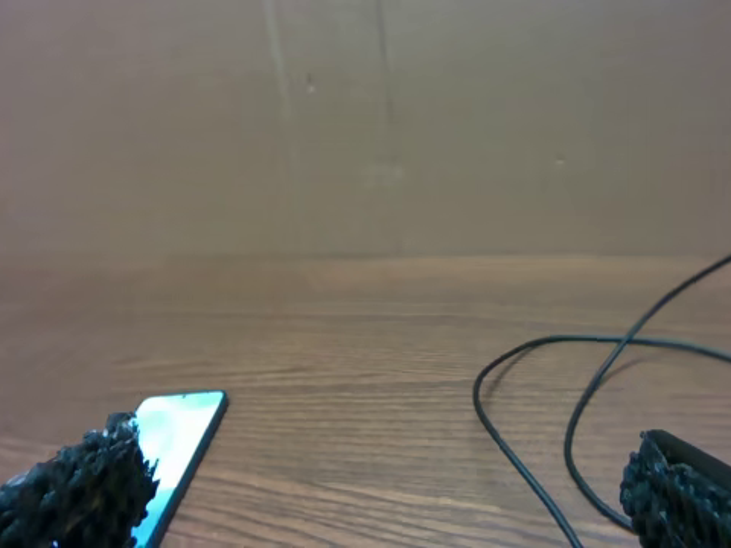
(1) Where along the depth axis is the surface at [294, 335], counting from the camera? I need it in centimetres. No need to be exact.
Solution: 51
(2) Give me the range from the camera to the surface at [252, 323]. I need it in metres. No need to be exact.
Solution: 0.55
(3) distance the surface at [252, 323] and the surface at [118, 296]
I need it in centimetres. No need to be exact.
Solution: 24
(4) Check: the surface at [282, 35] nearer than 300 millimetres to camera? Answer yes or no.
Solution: no
